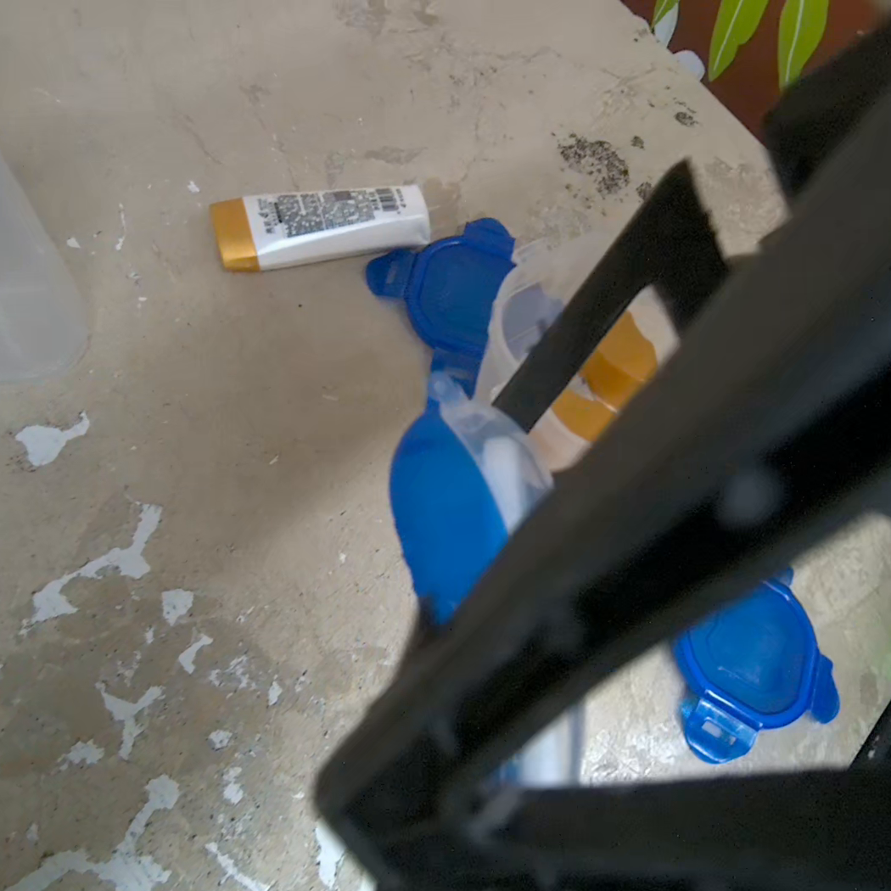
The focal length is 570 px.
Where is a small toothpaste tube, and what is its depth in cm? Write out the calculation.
Location: (273, 231)
Opposite edges: (216, 239), (426, 207)
Size in pixels = sqrt((426 - 216)^2 + (239 - 207)^2) = 212 px
Real size: about 11.6 cm
Distance = focal length * real size / size in pixels = 570 * 11.6 / 212 = 31.2 cm
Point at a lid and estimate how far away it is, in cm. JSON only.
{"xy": [754, 666], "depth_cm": 30.7}
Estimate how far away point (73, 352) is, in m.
0.279
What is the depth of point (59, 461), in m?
0.269
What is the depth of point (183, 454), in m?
0.283
